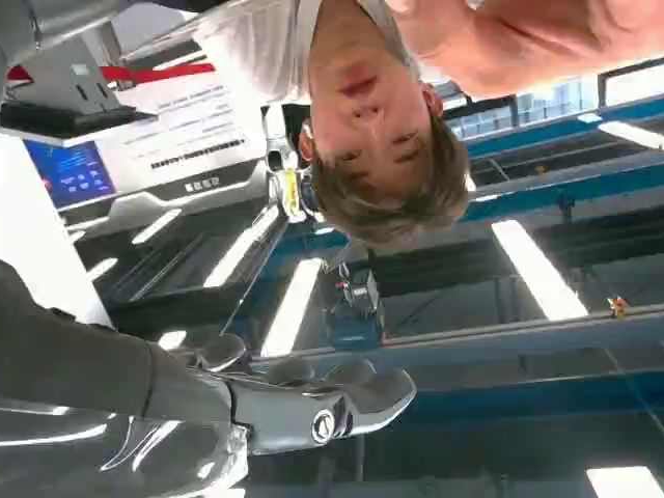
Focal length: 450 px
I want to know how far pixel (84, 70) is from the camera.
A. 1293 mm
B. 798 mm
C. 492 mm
A.
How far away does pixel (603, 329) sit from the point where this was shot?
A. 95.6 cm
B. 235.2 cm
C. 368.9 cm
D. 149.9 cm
B.
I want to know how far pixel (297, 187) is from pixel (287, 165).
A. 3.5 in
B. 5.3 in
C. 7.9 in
C.
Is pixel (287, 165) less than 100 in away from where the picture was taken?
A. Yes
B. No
A.
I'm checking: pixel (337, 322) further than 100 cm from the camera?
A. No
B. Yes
B.
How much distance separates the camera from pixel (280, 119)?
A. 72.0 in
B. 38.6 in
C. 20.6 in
A.
